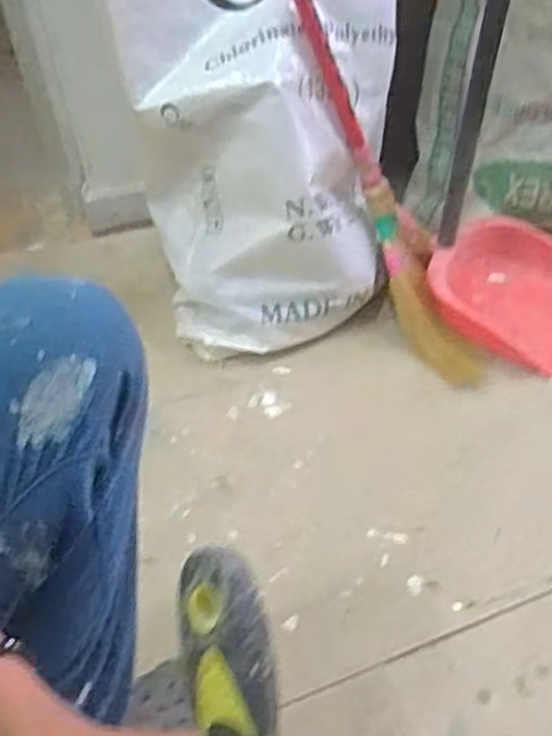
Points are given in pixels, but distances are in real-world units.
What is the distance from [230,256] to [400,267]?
0.274 metres

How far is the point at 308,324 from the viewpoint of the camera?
43.84 inches

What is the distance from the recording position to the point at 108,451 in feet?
1.455

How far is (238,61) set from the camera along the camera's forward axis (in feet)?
3.240

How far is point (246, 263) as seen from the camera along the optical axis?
3.483 ft

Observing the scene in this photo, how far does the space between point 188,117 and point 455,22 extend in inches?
19.48

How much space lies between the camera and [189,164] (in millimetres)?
1121

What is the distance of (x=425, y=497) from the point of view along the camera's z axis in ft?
3.047

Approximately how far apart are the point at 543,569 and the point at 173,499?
46.3cm

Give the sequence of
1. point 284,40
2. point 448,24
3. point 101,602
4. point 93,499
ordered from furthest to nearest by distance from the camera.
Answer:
point 448,24 > point 284,40 > point 101,602 > point 93,499

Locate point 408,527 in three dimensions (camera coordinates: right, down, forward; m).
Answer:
(0.165, 0.203, 0.895)

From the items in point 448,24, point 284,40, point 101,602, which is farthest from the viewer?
point 448,24

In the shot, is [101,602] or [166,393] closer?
[101,602]

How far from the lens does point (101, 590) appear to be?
1.620 feet

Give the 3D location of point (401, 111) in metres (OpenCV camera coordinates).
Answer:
(0.228, -0.444, 1.350)

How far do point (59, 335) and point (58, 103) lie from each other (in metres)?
0.976

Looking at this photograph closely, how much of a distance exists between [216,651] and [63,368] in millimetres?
213

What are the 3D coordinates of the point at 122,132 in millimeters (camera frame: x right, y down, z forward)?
(-252, -387, 1330)

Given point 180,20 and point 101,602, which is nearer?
point 101,602

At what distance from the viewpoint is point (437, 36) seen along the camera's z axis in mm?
1249

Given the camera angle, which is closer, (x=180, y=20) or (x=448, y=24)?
(x=180, y=20)

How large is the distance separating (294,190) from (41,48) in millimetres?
504

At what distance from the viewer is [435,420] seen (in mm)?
1028
